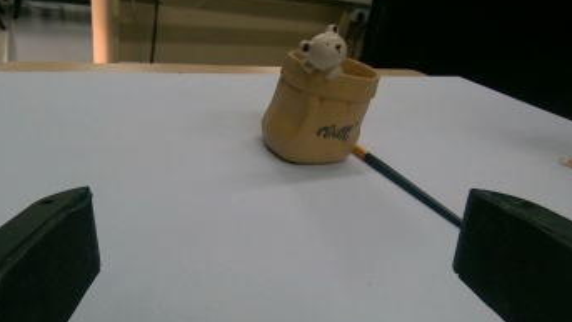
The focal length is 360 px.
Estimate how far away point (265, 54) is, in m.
1.777
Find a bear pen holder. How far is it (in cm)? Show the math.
Position in the image: (319, 110)
Edges: (296, 163), (344, 40)
Span in the image = sqrt((344 - 296)^2 + (163 - 40)^2) = 132 px
True span: about 9.6 cm
Depth = focal length * true span / span in the image = 360 * 9.6 / 132 = 26.2 cm
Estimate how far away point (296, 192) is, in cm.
26.3
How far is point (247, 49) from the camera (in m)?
1.720
